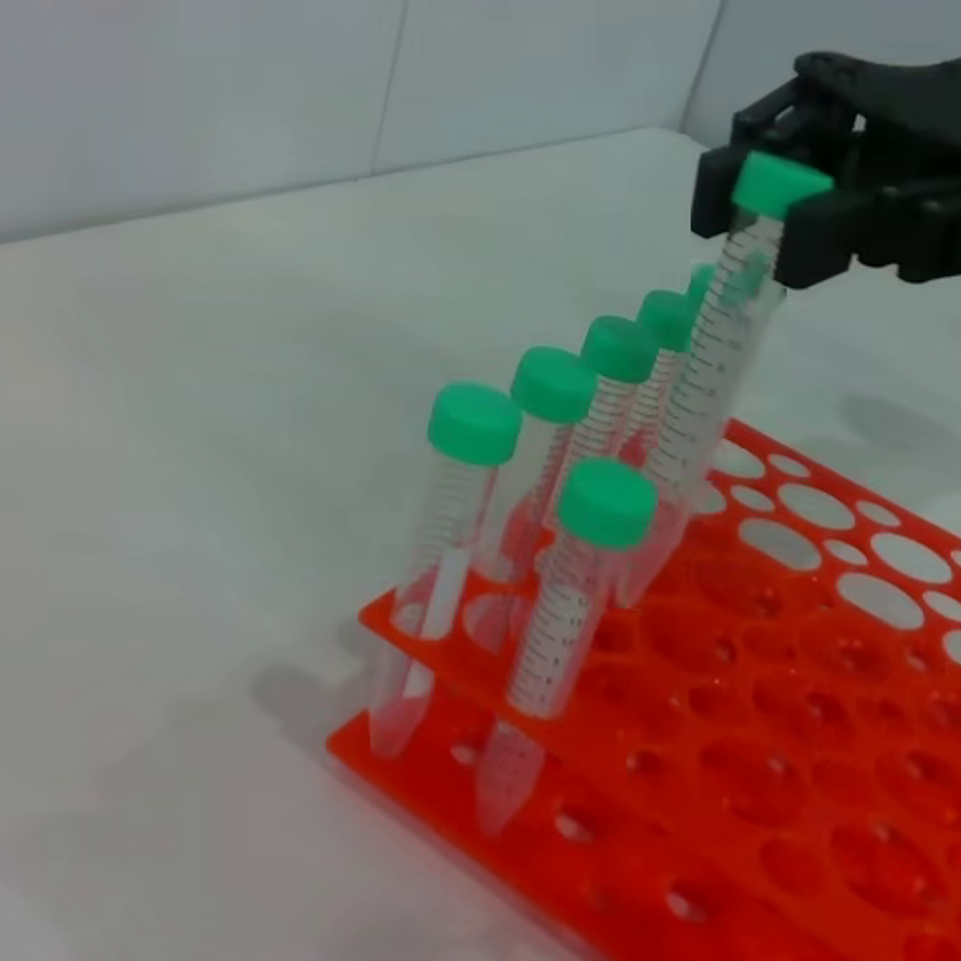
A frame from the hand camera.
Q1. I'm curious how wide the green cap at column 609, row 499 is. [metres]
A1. It measures about 0.020 metres.

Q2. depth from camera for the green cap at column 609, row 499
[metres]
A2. Maybe 0.262 metres.

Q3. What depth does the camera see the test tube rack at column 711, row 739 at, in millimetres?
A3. Maybe 312 millimetres.

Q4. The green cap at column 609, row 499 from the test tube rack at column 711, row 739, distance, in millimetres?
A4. It comes to 85 millimetres.

